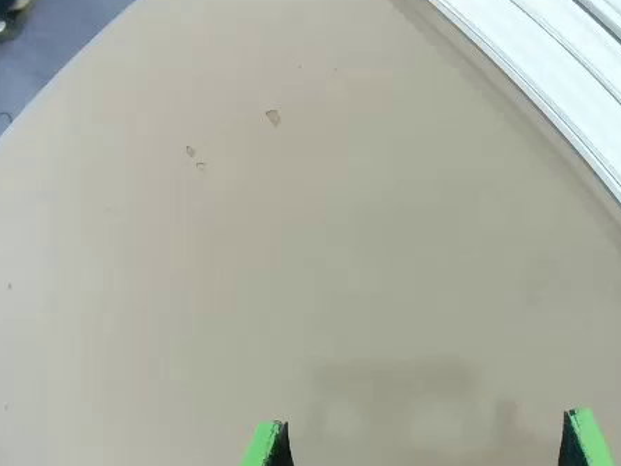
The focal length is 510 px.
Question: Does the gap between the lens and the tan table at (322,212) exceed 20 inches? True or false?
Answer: false

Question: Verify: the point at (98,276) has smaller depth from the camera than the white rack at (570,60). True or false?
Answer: false

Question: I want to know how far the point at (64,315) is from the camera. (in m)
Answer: 0.323 metres

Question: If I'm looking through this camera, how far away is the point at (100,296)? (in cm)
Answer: 31.5 centimetres

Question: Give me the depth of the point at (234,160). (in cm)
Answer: 30.1 centimetres

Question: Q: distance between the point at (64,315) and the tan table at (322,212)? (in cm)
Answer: 19.8 centimetres

